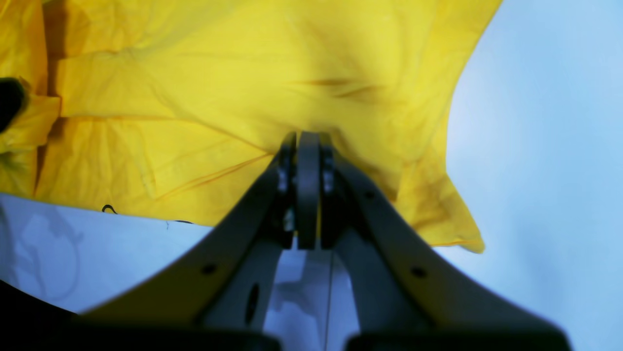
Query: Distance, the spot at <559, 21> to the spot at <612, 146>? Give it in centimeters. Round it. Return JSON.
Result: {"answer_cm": 9}
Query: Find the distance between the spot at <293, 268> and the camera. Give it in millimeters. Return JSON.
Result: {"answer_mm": 207}
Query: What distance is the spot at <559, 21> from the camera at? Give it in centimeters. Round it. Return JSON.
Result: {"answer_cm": 17}
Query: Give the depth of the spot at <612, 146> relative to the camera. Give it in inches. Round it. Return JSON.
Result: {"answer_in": 6}
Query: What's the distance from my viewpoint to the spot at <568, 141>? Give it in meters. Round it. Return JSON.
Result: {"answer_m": 0.17}
